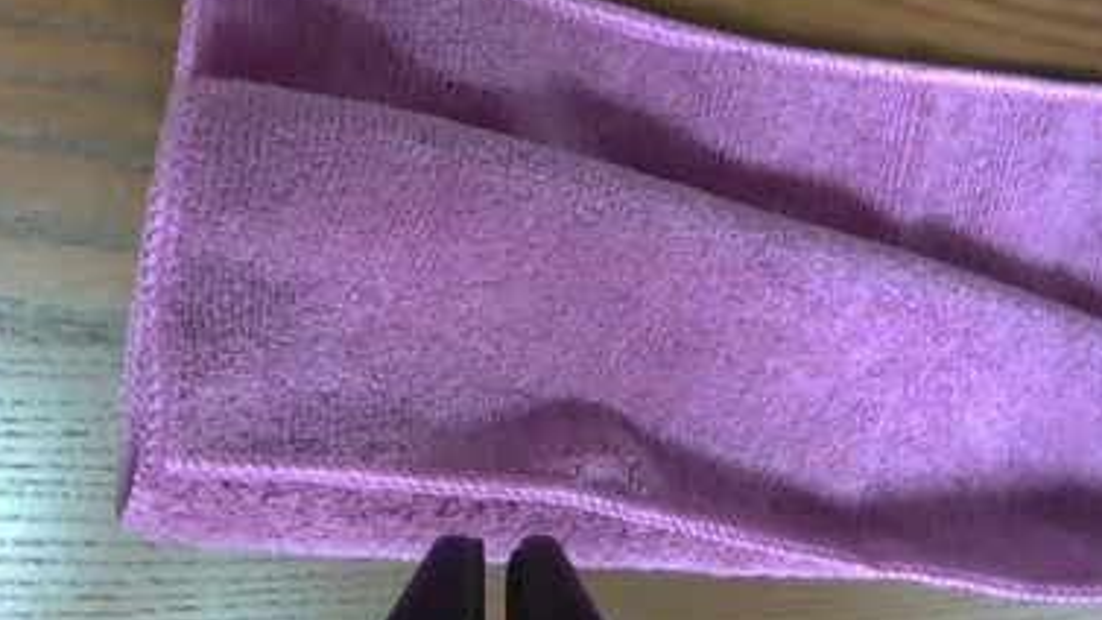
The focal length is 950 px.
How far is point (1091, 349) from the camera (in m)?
0.226
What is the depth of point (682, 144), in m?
0.207
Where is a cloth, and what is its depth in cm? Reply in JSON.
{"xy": [647, 288], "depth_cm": 19.2}
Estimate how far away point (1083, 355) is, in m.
0.225
